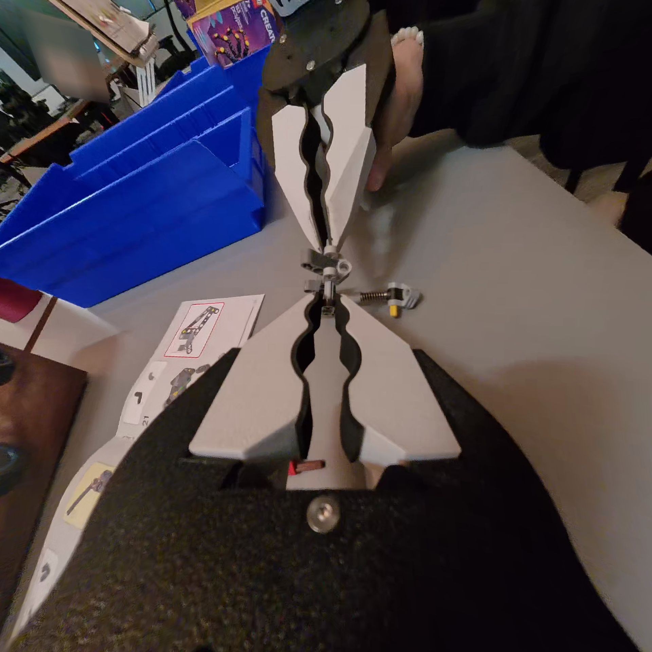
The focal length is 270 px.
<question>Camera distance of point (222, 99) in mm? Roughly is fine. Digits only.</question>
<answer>352</answer>
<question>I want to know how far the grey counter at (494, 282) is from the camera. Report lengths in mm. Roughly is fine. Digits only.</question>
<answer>176</answer>
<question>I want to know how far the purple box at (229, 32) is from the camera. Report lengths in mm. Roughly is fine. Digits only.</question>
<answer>445</answer>
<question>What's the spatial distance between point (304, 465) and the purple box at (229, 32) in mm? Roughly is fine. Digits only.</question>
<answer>645</answer>
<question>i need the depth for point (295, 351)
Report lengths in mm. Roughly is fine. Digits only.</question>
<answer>95</answer>
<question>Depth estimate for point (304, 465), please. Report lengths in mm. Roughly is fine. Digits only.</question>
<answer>157</answer>
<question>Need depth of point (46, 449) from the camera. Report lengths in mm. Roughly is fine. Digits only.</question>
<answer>228</answer>
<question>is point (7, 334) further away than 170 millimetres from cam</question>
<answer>yes</answer>
